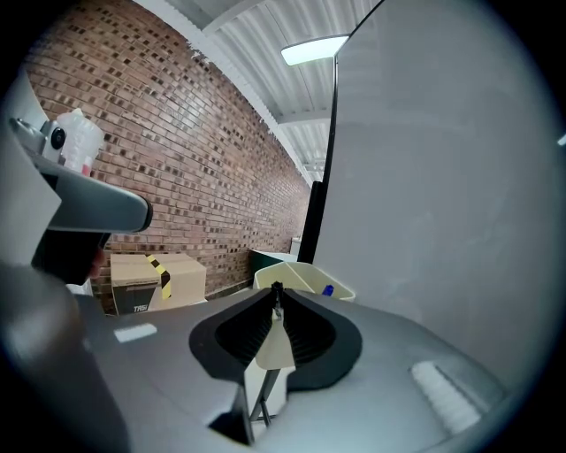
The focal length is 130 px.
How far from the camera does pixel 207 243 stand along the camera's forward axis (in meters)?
1.253

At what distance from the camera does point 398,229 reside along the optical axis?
108 millimetres

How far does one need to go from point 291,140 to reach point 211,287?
3088 mm

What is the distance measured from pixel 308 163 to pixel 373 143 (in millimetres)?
3639

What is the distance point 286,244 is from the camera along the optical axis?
3.111 meters

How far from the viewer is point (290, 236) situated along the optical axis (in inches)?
126.59

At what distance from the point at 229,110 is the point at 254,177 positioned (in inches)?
33.99

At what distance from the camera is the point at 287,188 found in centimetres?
268.2

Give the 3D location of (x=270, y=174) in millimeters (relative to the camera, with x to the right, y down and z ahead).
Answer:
(-190, -789, 2041)

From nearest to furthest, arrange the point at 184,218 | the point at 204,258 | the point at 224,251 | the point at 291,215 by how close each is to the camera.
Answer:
the point at 184,218, the point at 204,258, the point at 224,251, the point at 291,215

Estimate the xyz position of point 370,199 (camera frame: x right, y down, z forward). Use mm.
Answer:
(111, -31, 148)

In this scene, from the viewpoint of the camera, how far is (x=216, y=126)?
1.051 m

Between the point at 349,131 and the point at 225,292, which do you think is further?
the point at 225,292

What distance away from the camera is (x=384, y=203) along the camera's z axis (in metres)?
0.129

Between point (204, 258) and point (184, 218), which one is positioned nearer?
point (184, 218)

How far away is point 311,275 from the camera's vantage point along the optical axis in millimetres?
216

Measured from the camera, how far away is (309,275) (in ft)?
0.721

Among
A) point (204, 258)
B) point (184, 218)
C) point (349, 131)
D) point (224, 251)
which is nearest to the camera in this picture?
point (349, 131)

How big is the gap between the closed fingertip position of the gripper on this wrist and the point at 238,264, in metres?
1.785

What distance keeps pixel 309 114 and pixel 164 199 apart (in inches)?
89.44

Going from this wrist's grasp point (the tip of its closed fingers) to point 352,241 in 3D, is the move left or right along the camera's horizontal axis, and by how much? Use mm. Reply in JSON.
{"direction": "right", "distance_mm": 100}

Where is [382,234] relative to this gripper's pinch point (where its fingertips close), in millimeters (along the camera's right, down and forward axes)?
(116, -42, 19)

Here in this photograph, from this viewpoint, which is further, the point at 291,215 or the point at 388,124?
the point at 291,215

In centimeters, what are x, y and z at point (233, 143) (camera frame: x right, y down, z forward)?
(-53.2, -88.9, 129.6)

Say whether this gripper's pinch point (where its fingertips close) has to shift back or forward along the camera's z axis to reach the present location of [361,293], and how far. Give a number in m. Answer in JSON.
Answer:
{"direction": "forward", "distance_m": 0.024}

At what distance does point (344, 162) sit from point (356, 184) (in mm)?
60

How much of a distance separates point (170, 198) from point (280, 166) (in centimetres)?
185.0
